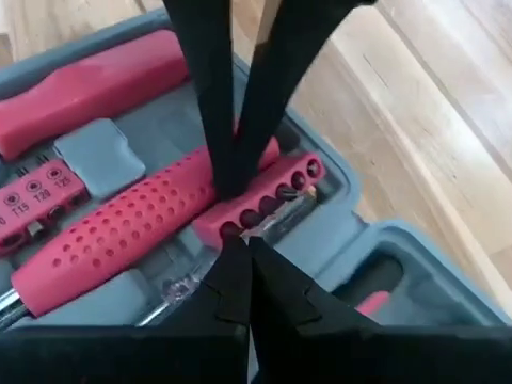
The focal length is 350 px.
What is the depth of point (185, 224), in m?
0.120
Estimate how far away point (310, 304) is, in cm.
6.4
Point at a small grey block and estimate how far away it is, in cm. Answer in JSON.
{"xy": [94, 149], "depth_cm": 12.1}
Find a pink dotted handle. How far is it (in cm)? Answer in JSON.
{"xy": [92, 252], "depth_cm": 10.3}
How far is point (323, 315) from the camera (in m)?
0.060
